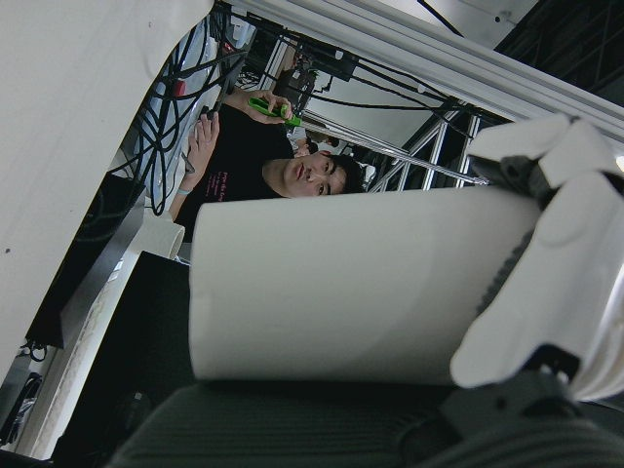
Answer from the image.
Determine whether pixel column 213, row 259 is located at a distance greater than 6 centimetres from the camera. (Y/N)
Y
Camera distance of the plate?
I don't see a plate.
Checking: how far is pixel column 321, row 221 from my camera right now?
about 11.6 centimetres
Give the pixel coordinates of the black shirt.
column 258, row 171
